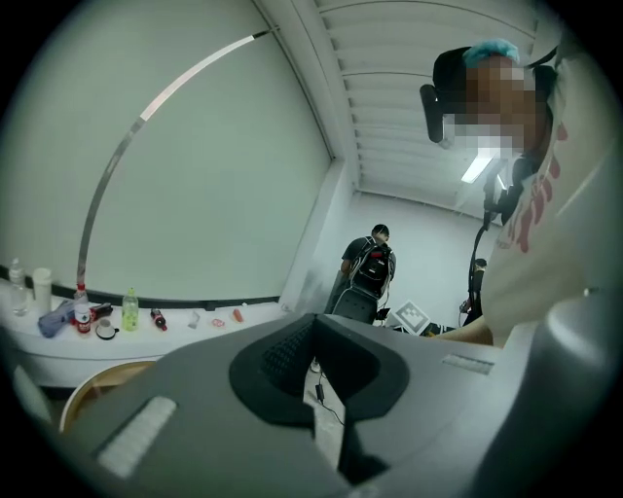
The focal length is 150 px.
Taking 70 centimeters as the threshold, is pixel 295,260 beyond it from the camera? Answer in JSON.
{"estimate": true}
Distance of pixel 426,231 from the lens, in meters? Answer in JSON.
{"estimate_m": 2.25}
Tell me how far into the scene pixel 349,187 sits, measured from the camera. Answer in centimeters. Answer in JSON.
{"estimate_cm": 253}
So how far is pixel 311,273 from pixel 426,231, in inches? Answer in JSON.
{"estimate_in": 86}
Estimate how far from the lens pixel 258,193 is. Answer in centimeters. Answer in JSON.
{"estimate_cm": 106}
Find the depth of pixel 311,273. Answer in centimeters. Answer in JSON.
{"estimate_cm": 185}
